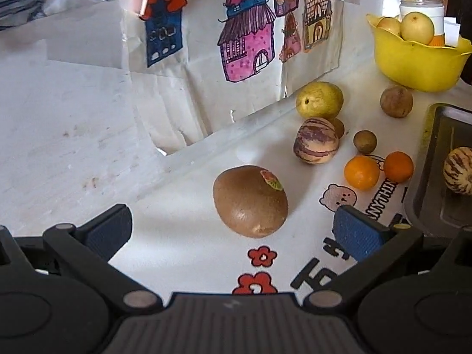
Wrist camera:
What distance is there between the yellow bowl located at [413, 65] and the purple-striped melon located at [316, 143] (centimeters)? 27.7 centimeters
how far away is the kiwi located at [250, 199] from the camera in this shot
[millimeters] 225 millimeters
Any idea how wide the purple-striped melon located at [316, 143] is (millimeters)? 45 millimeters
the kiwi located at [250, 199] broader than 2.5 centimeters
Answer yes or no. Yes
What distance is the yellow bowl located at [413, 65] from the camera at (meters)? 0.442 meters
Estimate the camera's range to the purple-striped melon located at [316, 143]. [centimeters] 30.3 centimeters
